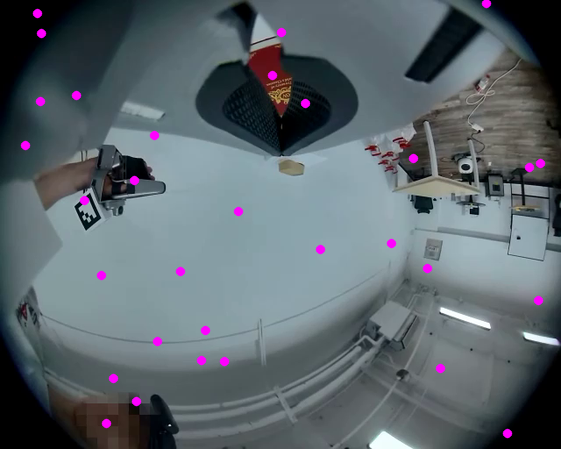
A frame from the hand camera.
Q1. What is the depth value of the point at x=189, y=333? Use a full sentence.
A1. The estimated depth of the point at x=189, y=333 from the camera is 72.2 centimeters.

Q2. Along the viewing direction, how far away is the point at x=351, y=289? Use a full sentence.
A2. Along the camera's viewing axis, the point at x=351, y=289 is 157.0 centimeters out.

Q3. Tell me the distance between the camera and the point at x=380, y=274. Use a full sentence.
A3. Relative to the camera, the point at x=380, y=274 sits at a depth of 203.9 centimeters.

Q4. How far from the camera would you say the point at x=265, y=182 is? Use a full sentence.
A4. The point at x=265, y=182 has a depth from the camera of 89.4 centimeters.

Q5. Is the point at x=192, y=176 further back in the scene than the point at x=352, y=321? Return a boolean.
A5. false

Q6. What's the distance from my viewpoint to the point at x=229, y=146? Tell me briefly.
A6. The point at x=229, y=146 is at a depth of 75.5 centimeters.

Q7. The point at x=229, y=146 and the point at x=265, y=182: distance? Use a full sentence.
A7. From the point at x=229, y=146 to the point at x=265, y=182 it is 33.8 centimeters.

